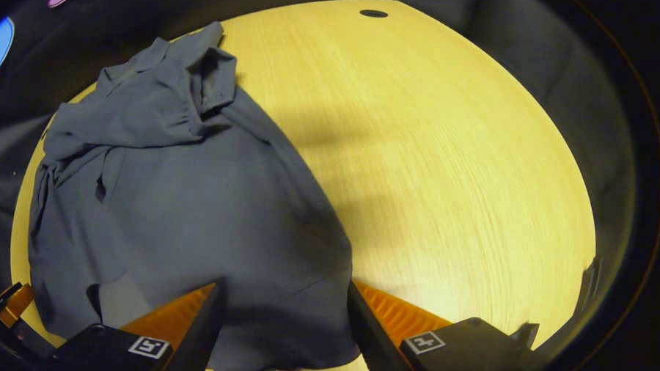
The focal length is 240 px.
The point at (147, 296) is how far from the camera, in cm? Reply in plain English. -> From the viewpoint of this photo, the point at (147, 296) is 13.2cm away.
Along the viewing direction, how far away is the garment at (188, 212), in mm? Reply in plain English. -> Relative to the camera, the garment at (188, 212) sits at a depth of 168mm.
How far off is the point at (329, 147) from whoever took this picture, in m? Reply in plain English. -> The distance between the lens and the point at (329, 147) is 0.202m.
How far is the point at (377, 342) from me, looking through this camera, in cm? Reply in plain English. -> The distance from the camera to the point at (377, 342) is 8.1cm.
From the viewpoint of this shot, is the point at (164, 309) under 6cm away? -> no
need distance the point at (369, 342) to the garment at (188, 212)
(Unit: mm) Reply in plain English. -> As the crow flies, the point at (369, 342) to the garment at (188, 212) is 171mm.
